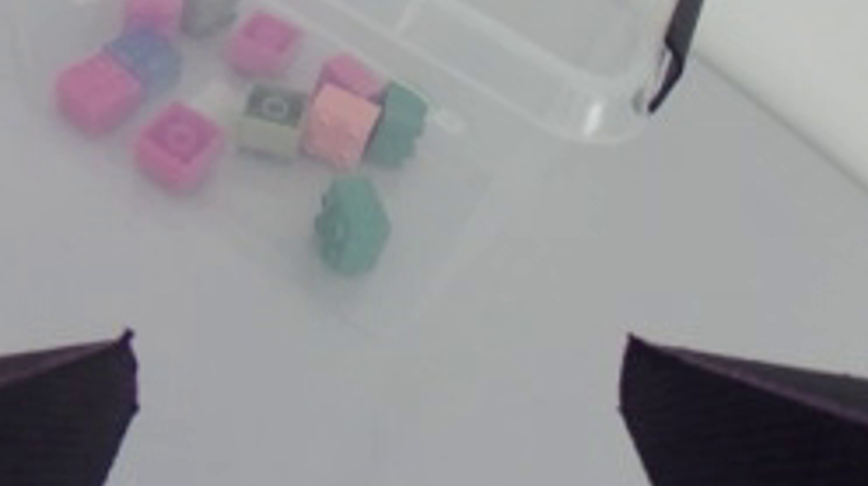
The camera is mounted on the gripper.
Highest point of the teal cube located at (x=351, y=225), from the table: 8 centimetres
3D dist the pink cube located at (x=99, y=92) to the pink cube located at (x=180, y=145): 5 centimetres
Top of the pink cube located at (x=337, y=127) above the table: 12 centimetres
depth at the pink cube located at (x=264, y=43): 27 centimetres
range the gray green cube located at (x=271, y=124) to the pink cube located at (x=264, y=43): 4 centimetres
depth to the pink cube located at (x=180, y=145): 34 centimetres
